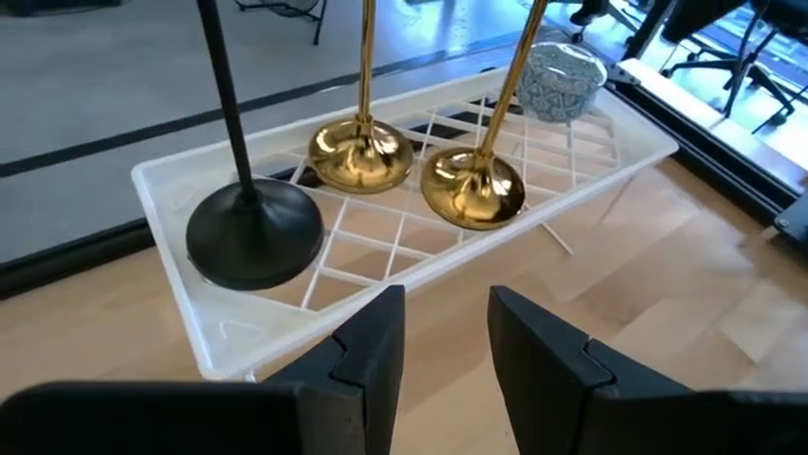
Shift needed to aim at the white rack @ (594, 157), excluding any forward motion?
right: 12.3 centimetres, up: 0.6 centimetres
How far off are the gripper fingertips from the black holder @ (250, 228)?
roughly 12.5 centimetres
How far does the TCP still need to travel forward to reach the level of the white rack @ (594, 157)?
roughly 19.8 centimetres
